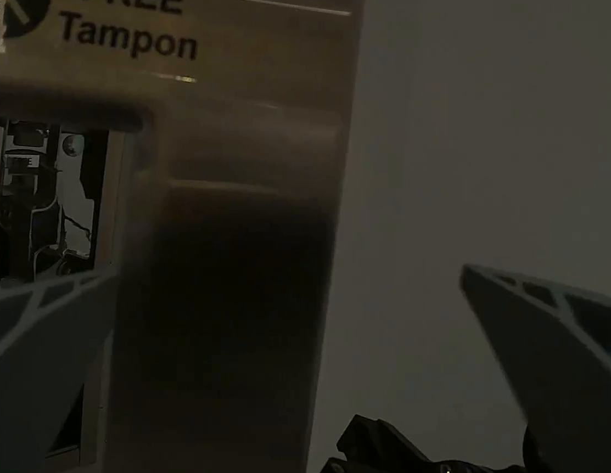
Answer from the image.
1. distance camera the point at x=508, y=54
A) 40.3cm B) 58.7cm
A) 40.3cm
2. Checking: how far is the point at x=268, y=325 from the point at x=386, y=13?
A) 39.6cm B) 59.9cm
A) 39.6cm
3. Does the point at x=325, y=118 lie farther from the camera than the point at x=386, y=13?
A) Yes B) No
B) No
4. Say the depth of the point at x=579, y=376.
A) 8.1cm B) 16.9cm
A) 8.1cm
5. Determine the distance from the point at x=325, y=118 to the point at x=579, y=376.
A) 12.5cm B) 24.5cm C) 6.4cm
C) 6.4cm
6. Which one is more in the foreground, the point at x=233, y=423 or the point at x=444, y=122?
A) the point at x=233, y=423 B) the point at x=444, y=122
A) the point at x=233, y=423
